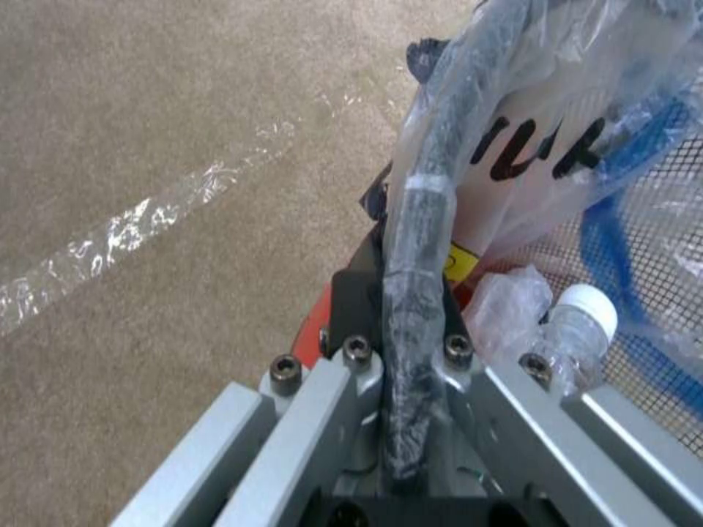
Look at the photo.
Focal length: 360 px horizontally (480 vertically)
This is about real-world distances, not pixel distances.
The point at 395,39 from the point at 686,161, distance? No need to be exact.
Straight line: 26 inches.
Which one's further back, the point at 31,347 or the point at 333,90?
The point at 333,90 is deeper.
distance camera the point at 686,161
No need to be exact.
It's roughly 7 inches from the lens.
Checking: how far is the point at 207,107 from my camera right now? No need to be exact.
I'd estimate 22 inches.
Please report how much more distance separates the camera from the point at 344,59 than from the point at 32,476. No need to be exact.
13 inches behind.
